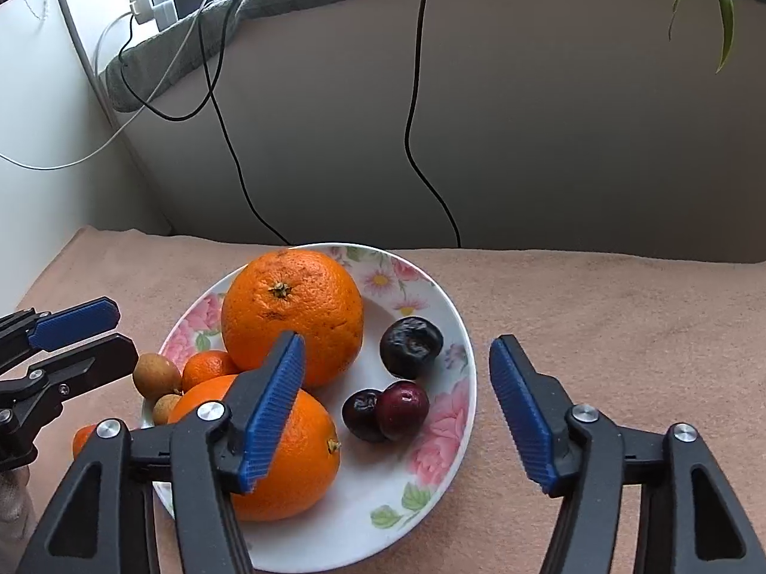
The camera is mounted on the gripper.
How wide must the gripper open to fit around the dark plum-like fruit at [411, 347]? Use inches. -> About 1.1 in, judging by the image.
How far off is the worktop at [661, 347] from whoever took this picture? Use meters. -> Around 0.153 m.
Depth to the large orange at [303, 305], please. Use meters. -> 0.153 m.
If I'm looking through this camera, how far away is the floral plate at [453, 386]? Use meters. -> About 0.143 m.
